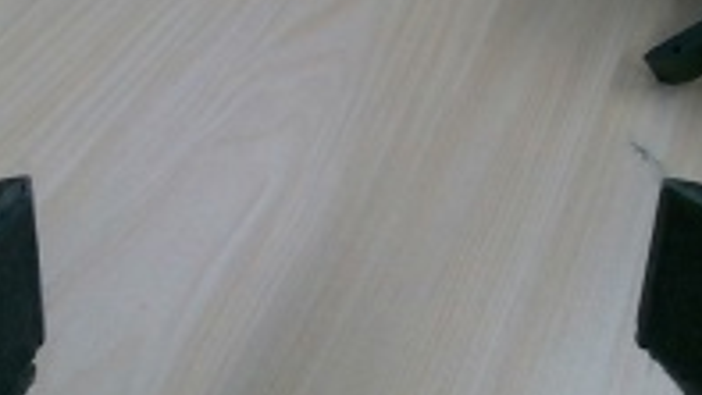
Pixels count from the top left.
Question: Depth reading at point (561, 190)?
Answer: About 28.6 cm.

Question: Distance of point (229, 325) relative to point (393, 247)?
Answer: About 6.1 cm.

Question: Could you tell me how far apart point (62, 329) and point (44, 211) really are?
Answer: About 4.3 cm.

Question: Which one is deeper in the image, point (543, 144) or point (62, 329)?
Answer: Point (543, 144).

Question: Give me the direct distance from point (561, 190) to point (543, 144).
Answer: About 2.1 cm.

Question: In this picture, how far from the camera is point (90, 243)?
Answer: About 24.4 cm.

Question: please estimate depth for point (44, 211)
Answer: About 24.8 cm.

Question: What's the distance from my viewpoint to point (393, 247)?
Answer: About 26.2 cm.

